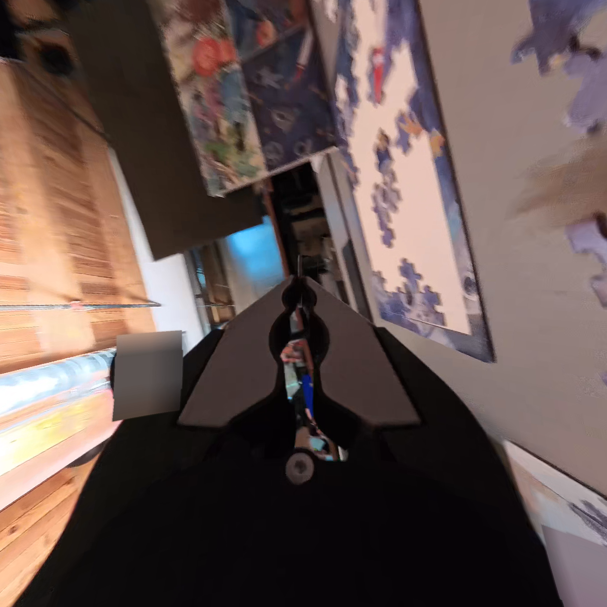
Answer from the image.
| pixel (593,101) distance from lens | 8.0 centimeters |
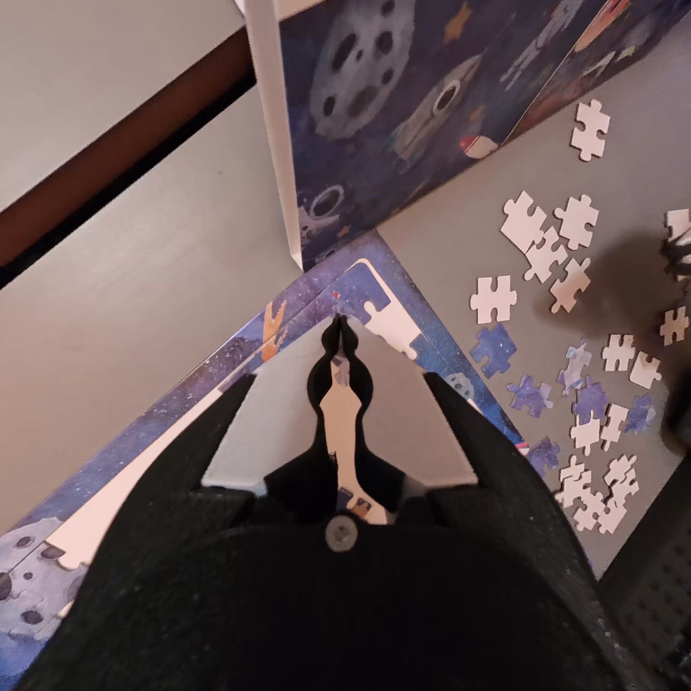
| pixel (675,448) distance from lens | 29.3 centimeters |
